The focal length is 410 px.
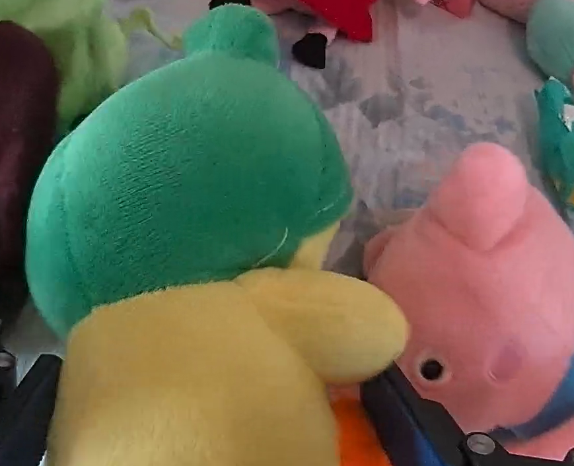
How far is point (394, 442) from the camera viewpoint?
94mm

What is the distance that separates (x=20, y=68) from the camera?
0.144m

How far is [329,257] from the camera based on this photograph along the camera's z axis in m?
0.201

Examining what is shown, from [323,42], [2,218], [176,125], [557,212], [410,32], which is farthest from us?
[410,32]

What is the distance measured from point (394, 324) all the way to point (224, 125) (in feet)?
0.232

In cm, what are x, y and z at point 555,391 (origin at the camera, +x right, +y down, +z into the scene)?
(9.7, 5.3, 11.3)

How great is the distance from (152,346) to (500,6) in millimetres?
435

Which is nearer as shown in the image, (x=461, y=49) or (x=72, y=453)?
(x=72, y=453)

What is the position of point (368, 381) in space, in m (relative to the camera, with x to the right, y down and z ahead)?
(0.024, 0.041, 0.109)

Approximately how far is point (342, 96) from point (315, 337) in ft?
0.658

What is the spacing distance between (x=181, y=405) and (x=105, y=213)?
6.1 cm

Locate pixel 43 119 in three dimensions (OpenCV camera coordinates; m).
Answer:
(-0.106, -0.052, 0.154)

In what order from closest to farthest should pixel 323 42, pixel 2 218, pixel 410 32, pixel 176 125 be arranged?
1. pixel 176 125
2. pixel 2 218
3. pixel 323 42
4. pixel 410 32

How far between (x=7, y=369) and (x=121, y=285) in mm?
55

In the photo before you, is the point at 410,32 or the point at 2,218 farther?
the point at 410,32

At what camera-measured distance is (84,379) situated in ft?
0.275

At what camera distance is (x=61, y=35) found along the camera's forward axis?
0.170 meters

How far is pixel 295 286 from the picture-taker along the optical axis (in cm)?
10.3

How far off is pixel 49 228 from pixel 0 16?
0.180 metres

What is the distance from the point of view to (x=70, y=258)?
0.110 meters

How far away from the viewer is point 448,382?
12.1 centimetres

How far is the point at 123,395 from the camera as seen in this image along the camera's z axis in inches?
3.11
